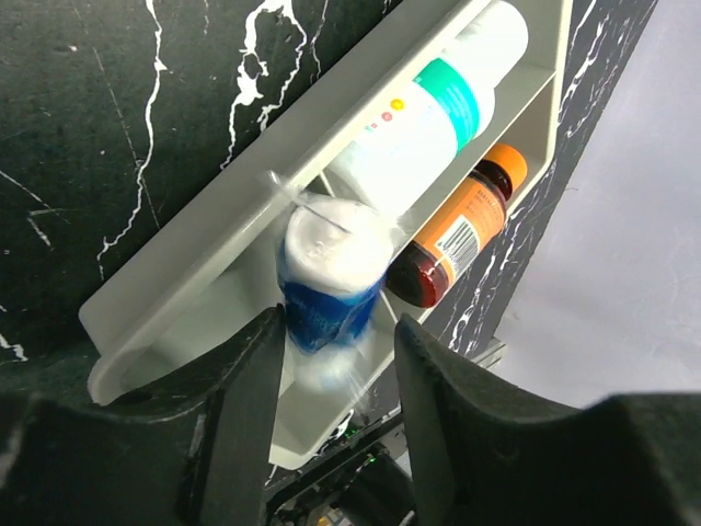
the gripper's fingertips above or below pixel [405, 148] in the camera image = below
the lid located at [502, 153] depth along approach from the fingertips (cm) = 11.7
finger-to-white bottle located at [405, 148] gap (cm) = 6.2
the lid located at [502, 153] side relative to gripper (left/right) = right
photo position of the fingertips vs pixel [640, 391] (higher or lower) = higher
